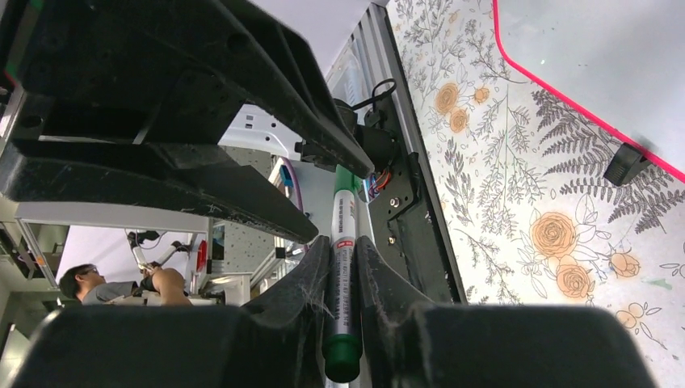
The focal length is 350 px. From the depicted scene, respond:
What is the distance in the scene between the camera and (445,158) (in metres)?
0.432

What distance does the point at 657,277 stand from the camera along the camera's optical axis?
23.9cm

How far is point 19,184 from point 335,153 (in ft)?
0.364

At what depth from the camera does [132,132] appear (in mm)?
145

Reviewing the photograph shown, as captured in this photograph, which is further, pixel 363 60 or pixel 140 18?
pixel 363 60

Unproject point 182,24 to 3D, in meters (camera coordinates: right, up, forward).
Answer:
(-0.051, 0.054, 0.108)

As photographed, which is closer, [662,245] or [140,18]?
[140,18]

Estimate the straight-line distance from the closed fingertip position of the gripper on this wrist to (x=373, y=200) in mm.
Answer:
403

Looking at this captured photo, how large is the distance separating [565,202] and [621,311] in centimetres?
9.2

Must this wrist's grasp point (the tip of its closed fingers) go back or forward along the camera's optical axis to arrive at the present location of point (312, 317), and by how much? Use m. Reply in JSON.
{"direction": "back", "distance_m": 0.074}

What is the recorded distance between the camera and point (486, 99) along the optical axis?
385 mm

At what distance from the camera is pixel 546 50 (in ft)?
0.903

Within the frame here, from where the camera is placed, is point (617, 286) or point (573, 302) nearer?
point (617, 286)

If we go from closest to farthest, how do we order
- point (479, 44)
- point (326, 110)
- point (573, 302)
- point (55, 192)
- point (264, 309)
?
point (264, 309)
point (55, 192)
point (326, 110)
point (573, 302)
point (479, 44)

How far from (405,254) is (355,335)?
38.7 centimetres

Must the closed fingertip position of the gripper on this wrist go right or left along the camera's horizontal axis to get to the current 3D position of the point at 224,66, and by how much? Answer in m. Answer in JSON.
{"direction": "left", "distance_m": 0.041}

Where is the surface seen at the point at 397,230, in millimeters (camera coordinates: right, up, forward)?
(73, -46, 491)

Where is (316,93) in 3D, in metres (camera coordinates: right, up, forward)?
(-0.014, 0.051, 0.170)

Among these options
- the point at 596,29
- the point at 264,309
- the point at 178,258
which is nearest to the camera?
the point at 264,309

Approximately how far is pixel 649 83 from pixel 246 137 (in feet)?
1.229

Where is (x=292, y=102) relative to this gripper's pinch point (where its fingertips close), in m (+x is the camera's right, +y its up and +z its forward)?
(-0.020, 0.056, -0.013)

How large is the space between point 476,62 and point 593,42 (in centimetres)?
17.7

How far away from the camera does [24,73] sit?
0.103 metres

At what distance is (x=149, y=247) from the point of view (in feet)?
9.371

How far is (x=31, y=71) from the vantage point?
0.103 m

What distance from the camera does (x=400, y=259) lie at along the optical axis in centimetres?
47.8

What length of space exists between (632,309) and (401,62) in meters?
0.432
